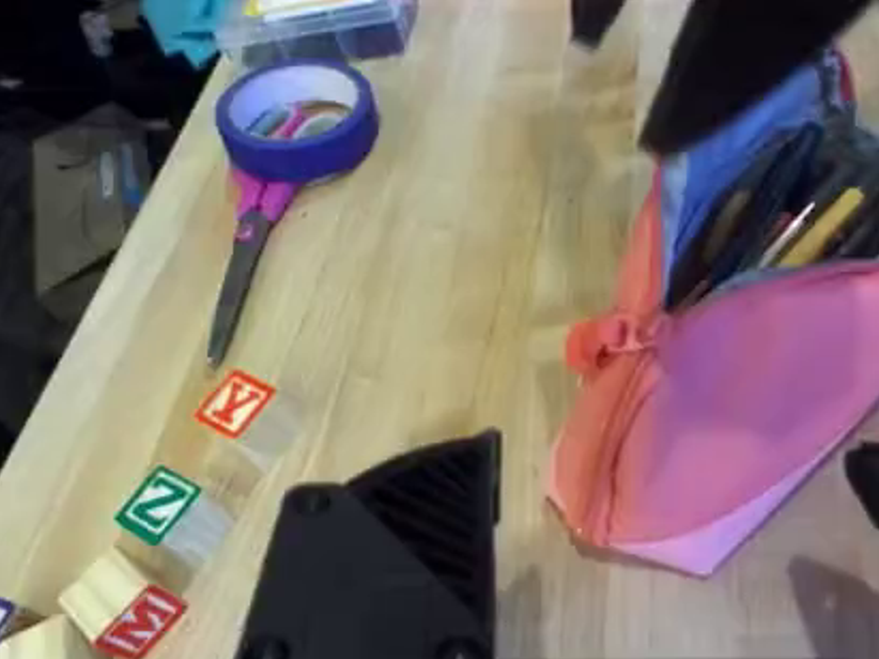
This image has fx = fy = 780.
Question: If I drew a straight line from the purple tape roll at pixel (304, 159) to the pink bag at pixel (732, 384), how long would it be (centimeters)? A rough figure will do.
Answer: 31 cm

